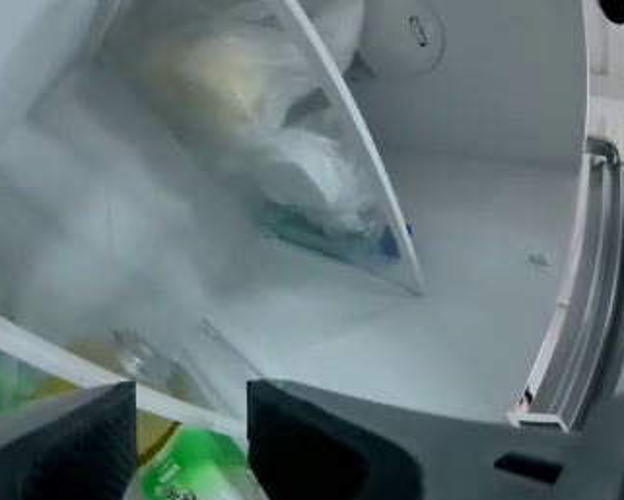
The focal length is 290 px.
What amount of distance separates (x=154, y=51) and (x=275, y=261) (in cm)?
34.7

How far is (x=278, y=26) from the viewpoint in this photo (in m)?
0.25

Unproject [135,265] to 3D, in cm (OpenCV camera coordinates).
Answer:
(-24.1, 2.3, 35.5)

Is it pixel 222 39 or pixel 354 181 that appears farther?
pixel 354 181

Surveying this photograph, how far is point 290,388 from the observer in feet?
0.28

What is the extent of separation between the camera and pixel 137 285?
364 millimetres

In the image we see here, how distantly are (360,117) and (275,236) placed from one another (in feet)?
1.10

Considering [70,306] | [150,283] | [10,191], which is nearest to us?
[10,191]

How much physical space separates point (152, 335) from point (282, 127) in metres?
0.36

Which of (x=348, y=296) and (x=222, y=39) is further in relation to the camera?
(x=348, y=296)

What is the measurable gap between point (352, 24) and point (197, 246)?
354 mm

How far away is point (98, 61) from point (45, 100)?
3.19 inches

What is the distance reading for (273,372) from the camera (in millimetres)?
374

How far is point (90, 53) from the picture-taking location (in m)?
0.23

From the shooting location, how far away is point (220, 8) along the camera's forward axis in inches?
9.24

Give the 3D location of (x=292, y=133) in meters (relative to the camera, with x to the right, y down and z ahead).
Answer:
(-0.014, -0.110, 0.272)

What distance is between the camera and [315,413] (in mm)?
71

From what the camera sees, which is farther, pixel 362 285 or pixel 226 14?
pixel 362 285

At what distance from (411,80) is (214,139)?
0.856ft

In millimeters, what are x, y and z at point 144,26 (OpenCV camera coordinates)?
(-158, -246, 232)

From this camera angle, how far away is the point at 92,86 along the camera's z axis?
0.26m

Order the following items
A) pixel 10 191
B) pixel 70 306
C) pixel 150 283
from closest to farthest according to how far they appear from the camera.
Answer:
pixel 10 191
pixel 70 306
pixel 150 283

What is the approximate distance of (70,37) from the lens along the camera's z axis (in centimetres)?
15.3
